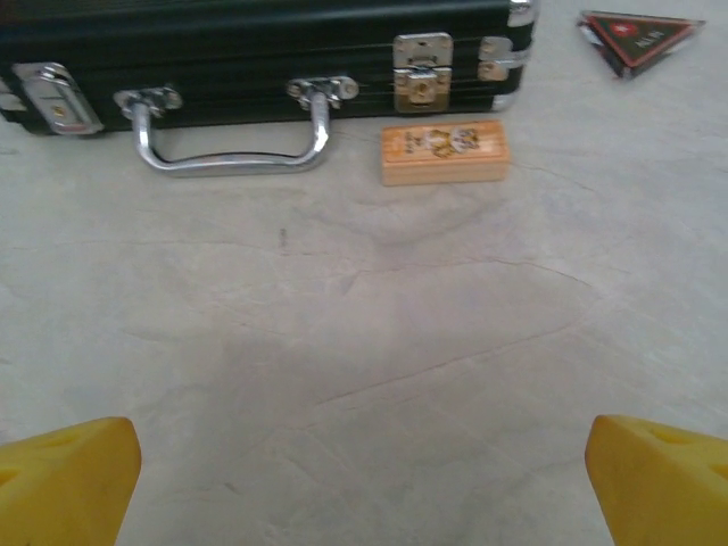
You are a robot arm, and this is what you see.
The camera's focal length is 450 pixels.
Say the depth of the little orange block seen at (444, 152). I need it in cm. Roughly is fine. 21 centimetres.
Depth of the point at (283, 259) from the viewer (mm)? 203 millimetres.
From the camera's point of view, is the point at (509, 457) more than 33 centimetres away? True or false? False.
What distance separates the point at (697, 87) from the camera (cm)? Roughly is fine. 24 centimetres.
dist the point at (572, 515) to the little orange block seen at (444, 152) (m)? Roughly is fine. 0.16 metres.
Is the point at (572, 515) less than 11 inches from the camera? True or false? True.
